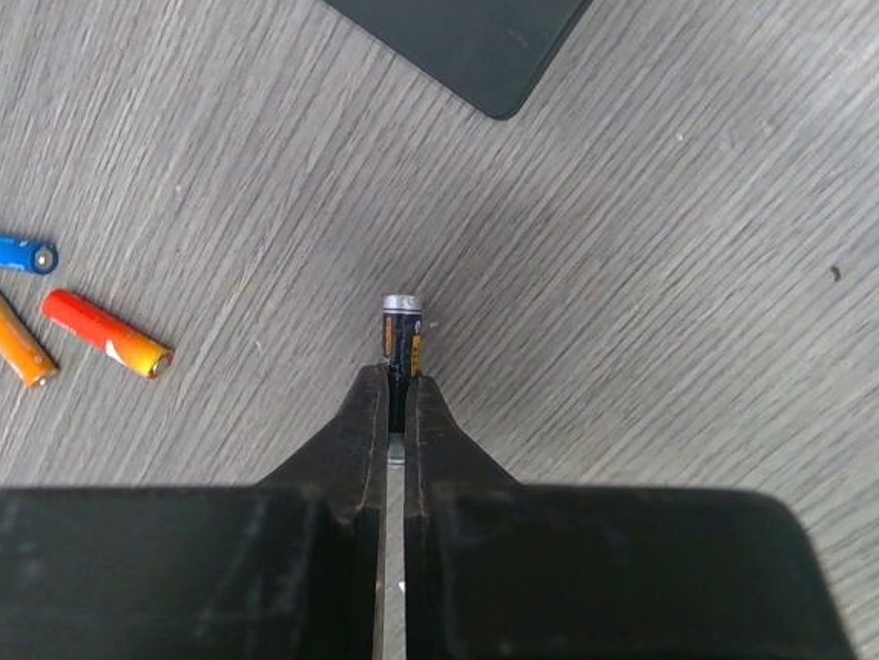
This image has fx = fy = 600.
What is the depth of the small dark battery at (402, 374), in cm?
14.0
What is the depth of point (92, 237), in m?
0.182
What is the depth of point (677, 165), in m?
0.126
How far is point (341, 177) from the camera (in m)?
0.151
